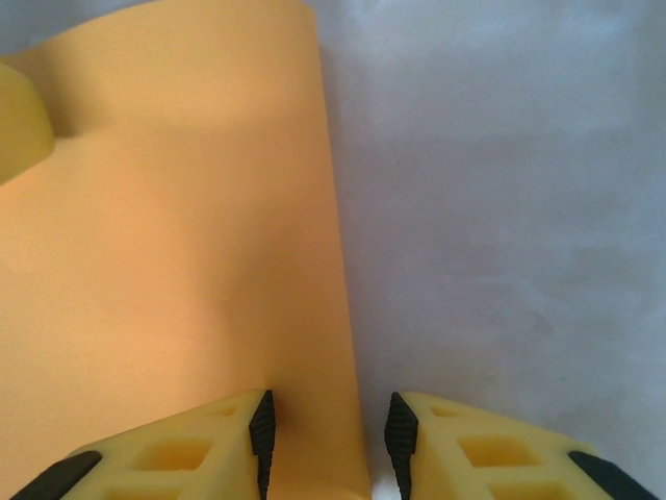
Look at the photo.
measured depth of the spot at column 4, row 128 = 7.3 centimetres
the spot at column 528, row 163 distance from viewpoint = 8.3 centimetres
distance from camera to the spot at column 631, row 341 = 8.4 centimetres
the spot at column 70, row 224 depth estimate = 9.5 centimetres
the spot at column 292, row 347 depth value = 9.1 centimetres
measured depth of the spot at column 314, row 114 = 8.5 centimetres
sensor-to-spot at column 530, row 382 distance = 8.7 centimetres
